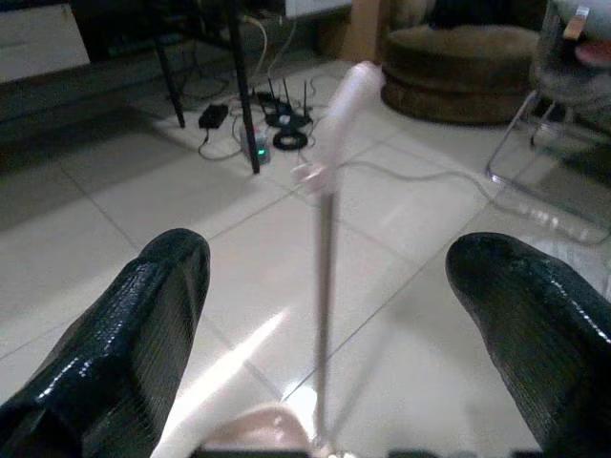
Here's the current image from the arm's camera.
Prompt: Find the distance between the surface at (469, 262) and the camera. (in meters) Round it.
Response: about 0.10 meters

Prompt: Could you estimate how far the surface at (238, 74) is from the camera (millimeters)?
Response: about 1233 millimeters

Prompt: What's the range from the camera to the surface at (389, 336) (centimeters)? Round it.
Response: about 93 centimeters

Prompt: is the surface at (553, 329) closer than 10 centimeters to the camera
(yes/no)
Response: yes

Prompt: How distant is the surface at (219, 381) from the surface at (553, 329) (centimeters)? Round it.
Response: about 89 centimeters

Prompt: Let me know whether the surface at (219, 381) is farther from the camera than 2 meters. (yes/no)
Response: no

